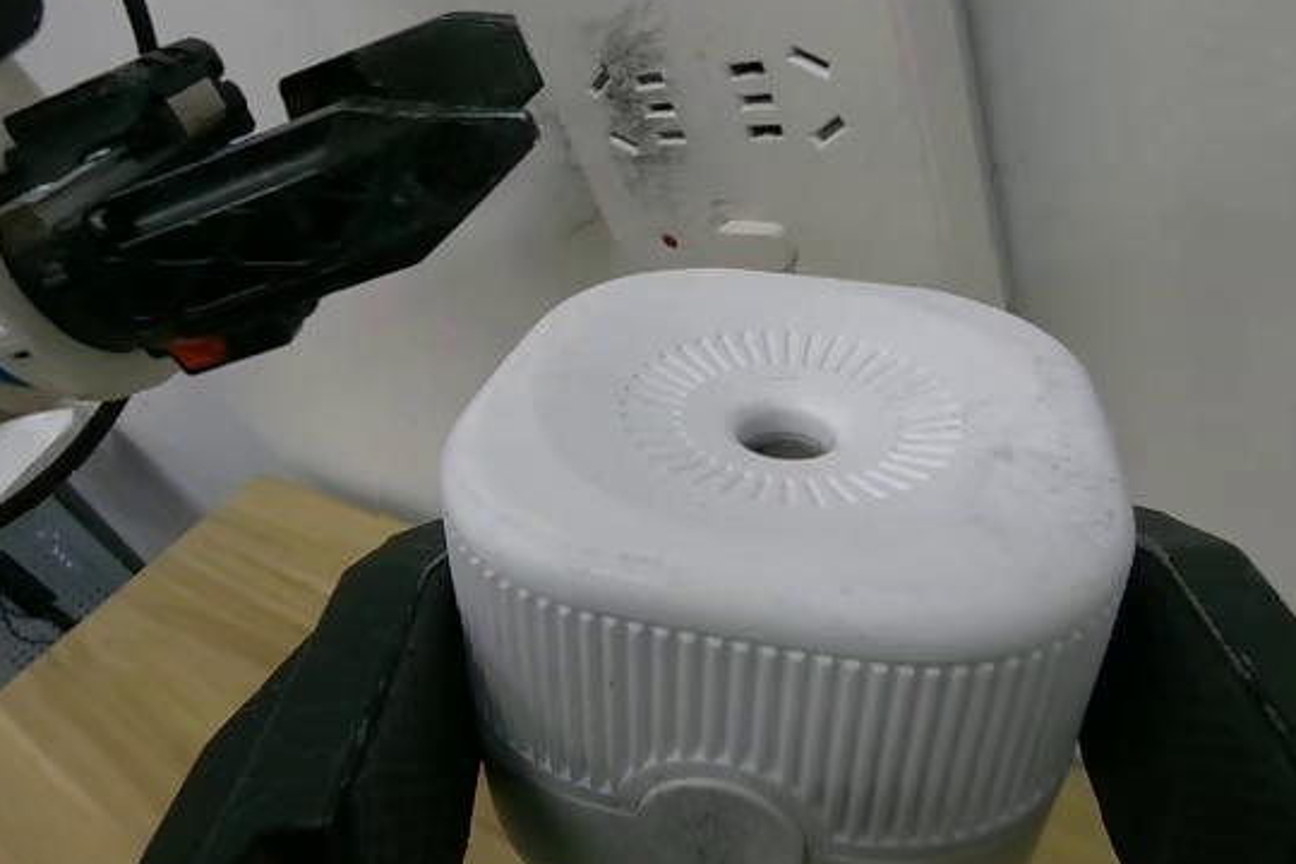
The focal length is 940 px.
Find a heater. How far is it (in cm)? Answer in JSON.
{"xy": [783, 553], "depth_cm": 6.5}
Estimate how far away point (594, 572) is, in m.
0.064
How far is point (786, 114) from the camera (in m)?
0.161
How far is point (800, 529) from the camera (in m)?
0.068
